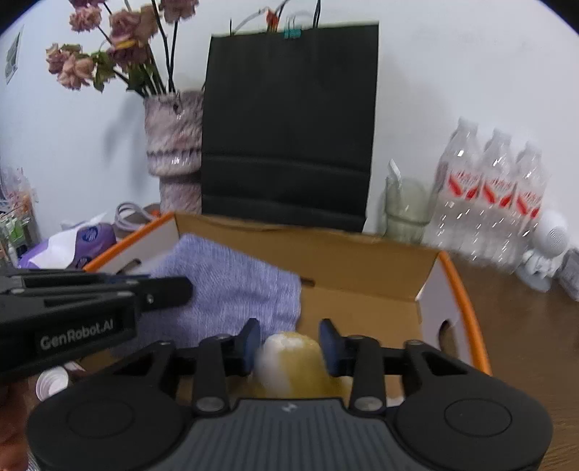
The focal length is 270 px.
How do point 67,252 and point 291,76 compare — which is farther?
point 291,76

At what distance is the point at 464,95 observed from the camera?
0.964 ft

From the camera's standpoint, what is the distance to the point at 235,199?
1.285 feet

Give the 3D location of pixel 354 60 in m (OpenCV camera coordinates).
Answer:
(0.076, -0.238, 0.248)

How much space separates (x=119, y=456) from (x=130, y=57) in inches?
17.64

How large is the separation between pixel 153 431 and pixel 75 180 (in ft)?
3.47

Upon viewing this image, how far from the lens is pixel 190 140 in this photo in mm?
391

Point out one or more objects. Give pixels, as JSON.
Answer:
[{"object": "yellow plush toy", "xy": [293, 366]}, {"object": "tabletop", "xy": [524, 326]}]

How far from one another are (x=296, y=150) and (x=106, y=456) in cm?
35.4

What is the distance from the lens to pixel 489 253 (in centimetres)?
36.6

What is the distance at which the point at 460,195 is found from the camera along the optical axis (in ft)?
1.08

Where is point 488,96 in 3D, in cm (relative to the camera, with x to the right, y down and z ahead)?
(31.2, -26.0, 27.6)

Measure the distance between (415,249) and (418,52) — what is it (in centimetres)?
32.0

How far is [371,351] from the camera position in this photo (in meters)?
0.09

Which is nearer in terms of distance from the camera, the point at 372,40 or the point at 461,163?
the point at 372,40

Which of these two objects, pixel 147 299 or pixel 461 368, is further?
pixel 147 299

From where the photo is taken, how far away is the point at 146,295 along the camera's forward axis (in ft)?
0.42

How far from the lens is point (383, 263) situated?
27.4 cm
